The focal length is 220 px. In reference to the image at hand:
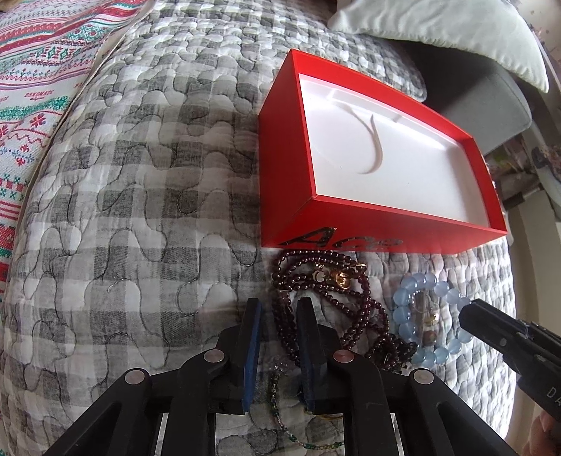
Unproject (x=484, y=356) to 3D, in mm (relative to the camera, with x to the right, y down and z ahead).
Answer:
(201, 120, 175)

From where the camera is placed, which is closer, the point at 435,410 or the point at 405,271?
the point at 435,410

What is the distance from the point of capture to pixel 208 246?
123 mm

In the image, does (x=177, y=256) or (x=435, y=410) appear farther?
(x=177, y=256)

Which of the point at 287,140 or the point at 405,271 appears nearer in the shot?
the point at 287,140

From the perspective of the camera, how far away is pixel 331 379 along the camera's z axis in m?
0.07

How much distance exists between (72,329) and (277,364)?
102 mm

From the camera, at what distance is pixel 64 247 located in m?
0.10

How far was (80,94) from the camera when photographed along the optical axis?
133 mm

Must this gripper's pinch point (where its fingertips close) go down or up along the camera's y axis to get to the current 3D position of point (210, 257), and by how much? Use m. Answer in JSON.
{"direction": "up", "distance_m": 0.024}

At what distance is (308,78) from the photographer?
0.13 metres

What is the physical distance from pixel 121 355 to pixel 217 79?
0.18m

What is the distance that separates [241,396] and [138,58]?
0.750 ft

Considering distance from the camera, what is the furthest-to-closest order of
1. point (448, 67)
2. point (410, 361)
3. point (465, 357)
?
1. point (448, 67)
2. point (465, 357)
3. point (410, 361)

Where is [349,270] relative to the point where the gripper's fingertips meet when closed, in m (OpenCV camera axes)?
(0.040, -0.014, 0.016)

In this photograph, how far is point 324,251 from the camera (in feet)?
0.48

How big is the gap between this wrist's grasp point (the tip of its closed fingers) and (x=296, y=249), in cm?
3.0

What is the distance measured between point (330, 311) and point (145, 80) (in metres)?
0.20

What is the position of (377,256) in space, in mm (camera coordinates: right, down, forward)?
(64, 13, 161)

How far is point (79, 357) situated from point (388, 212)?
15.1cm

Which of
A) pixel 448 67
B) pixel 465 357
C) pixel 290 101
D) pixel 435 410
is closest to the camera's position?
pixel 435 410

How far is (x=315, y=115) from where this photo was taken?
130 millimetres

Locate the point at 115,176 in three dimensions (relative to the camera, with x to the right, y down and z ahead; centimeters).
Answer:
(-8.8, -3.2, 11.5)

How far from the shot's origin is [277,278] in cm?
13.0

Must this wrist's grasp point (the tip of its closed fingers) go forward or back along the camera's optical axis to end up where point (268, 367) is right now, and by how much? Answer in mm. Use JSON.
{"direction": "back", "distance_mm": 18}

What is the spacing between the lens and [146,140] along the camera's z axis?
0.13m

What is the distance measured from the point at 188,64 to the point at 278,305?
0.592 feet
